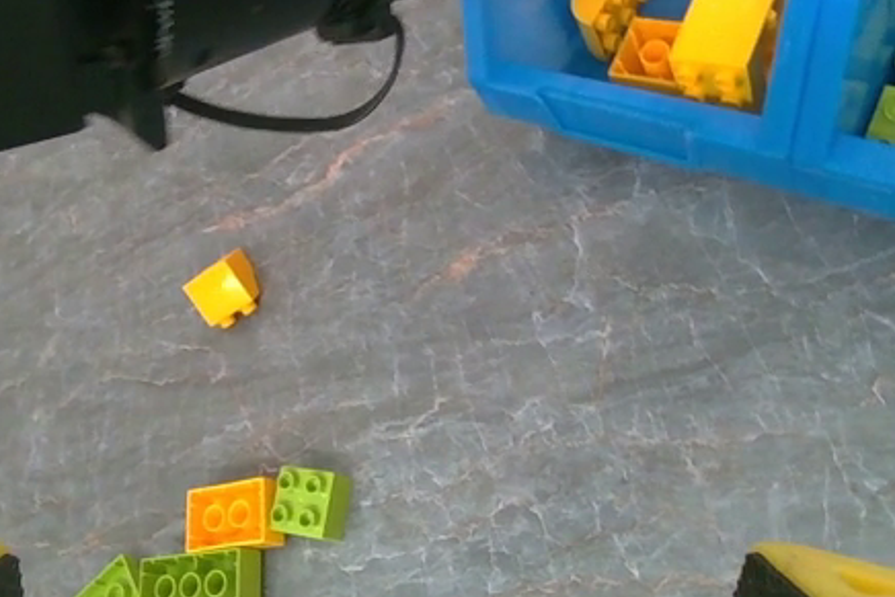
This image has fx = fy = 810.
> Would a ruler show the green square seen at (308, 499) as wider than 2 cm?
yep
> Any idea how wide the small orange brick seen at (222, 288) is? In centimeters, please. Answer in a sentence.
The breadth of the small orange brick seen at (222, 288) is about 4.0 cm.
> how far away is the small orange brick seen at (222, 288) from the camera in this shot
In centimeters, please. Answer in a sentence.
The camera is separated from the small orange brick seen at (222, 288) by 46.3 cm.
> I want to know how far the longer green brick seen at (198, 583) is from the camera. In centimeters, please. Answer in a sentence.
From the viewpoint of this photo, the longer green brick seen at (198, 583) is 39.9 cm away.
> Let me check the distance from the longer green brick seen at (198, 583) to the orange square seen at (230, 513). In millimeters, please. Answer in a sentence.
As the crow flies, the longer green brick seen at (198, 583) to the orange square seen at (230, 513) is 37 mm.
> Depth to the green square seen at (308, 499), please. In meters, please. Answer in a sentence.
From where the picture was taken, the green square seen at (308, 499) is about 0.390 m away.
